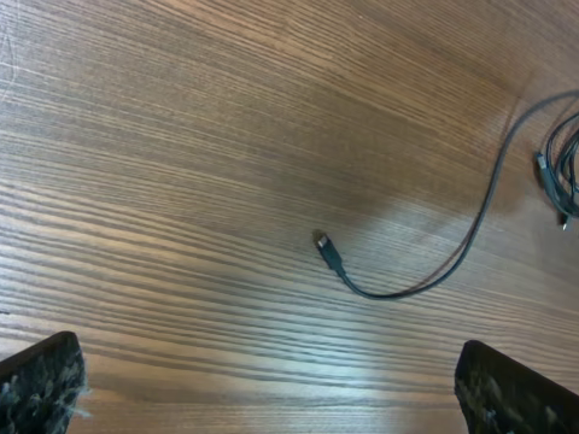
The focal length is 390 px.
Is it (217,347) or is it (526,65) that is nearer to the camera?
(217,347)

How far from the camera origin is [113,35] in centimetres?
21.6

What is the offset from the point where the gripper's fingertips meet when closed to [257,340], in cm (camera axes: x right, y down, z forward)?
(-2.2, 6.7, 22.4)

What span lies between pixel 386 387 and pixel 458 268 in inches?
5.48

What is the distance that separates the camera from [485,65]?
31.4cm

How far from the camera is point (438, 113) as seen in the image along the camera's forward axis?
1.025 ft

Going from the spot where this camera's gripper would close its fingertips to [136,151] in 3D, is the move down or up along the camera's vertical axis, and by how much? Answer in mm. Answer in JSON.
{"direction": "up", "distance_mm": 75}

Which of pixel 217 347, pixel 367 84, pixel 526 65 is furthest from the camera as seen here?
pixel 526 65

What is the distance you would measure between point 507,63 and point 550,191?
137 millimetres

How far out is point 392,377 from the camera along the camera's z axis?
1.288ft

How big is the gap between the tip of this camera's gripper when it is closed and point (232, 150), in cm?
18.7

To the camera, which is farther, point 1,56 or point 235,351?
point 235,351

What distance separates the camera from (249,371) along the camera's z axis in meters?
0.33

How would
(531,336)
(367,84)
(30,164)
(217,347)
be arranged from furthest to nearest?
1. (531,336)
2. (217,347)
3. (367,84)
4. (30,164)

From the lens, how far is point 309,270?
0.32m

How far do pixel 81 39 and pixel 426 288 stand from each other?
13.02 inches

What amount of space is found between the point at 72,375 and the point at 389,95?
0.27m

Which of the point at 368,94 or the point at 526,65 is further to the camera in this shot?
the point at 526,65

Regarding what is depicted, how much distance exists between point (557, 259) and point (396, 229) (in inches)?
8.70

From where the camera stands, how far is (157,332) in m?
0.28

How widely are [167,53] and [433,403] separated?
0.43 m

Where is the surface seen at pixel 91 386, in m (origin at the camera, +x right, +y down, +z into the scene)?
(-0.145, 0.124, 0.279)

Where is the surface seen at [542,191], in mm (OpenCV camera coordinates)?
(243, -25, 383)

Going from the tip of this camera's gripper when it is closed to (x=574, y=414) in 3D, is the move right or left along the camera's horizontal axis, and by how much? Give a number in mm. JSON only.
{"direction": "right", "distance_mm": 49}

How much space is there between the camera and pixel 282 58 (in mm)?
255

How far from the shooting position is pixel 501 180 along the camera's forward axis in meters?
0.36

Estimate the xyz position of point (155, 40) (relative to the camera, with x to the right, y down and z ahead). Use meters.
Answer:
(-0.079, -0.103, 0.225)
